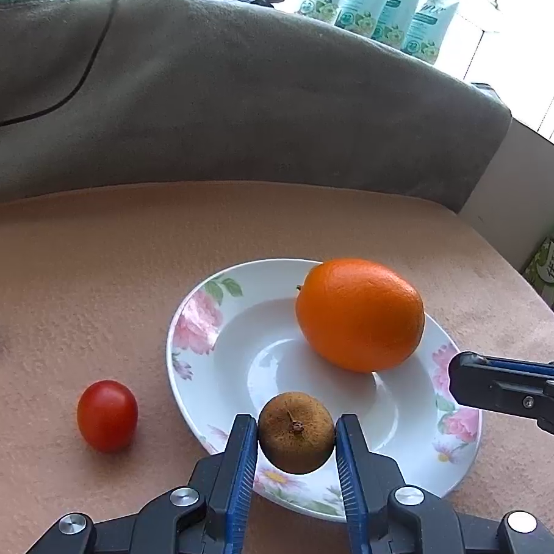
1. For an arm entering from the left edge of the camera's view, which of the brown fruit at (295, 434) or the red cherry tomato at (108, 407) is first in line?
the red cherry tomato
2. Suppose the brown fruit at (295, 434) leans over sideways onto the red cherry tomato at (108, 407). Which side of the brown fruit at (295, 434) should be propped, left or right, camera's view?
left
